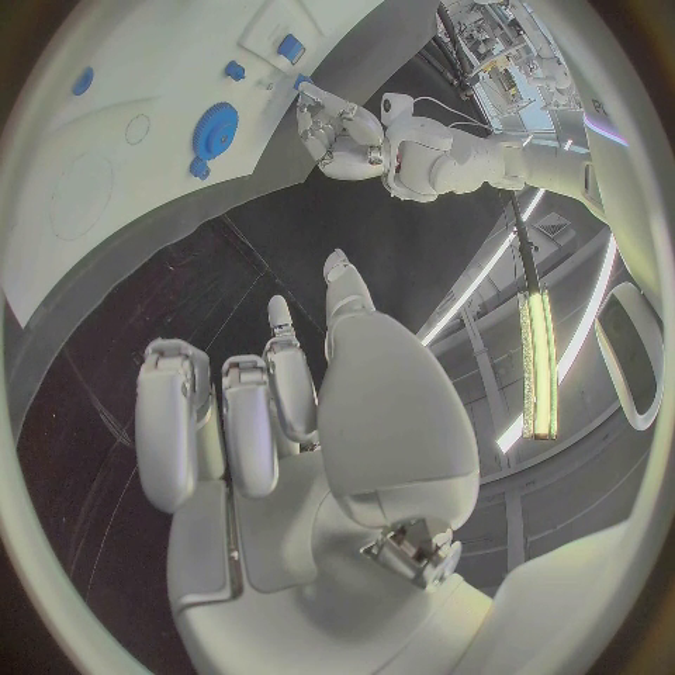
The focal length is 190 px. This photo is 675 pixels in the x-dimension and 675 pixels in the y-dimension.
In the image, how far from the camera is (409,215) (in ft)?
3.275

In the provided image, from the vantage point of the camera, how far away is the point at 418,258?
113.4 centimetres

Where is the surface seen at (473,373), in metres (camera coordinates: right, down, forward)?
(2.020, 0.416, 2.256)

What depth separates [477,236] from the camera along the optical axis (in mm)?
1136

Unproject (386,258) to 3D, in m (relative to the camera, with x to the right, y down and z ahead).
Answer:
(0.331, -0.386, 1.094)

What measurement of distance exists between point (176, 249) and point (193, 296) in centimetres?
16.3

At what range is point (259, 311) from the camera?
84.5cm

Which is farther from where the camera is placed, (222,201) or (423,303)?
(423,303)

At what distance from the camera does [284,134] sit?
295 millimetres

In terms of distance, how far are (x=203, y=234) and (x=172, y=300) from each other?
234 mm

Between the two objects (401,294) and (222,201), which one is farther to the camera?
(401,294)

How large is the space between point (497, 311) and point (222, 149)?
3427mm

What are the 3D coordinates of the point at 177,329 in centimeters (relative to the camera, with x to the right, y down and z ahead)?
(-59.9, -2.3, 59.5)

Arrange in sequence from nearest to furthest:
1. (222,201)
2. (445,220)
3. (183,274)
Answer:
(222,201), (183,274), (445,220)

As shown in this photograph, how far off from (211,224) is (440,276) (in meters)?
1.420

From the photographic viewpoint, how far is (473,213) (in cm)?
104.4

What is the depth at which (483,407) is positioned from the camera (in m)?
2.090

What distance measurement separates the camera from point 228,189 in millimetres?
283

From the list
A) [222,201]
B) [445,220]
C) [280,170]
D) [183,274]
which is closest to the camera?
[222,201]

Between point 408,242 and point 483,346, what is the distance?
1.920 meters

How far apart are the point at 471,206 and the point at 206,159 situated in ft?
5.100

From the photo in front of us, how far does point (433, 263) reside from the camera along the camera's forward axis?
1.176 metres

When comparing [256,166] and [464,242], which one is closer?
[256,166]
